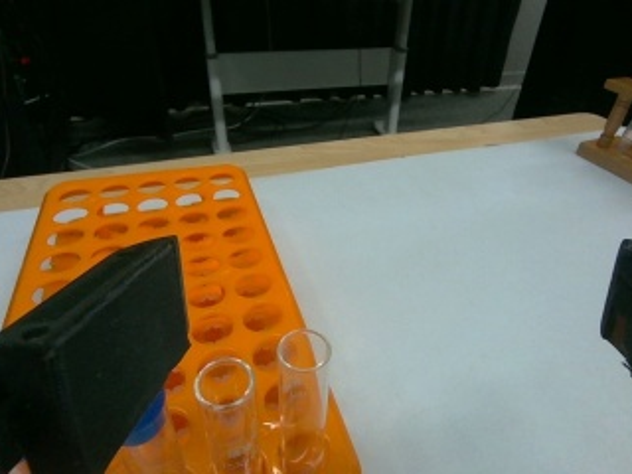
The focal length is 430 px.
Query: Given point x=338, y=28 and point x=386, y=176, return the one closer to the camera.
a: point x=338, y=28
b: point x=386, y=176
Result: b
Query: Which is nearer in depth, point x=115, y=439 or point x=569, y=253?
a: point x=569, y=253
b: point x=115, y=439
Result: b
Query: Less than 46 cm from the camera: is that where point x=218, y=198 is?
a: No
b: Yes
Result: b
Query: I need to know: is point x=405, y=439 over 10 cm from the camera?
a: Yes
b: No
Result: a
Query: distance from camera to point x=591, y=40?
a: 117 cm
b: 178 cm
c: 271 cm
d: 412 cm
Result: a
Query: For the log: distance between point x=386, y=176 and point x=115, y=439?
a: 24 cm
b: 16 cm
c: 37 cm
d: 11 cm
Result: c
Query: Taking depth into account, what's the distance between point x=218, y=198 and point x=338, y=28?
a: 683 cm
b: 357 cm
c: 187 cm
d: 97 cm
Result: c
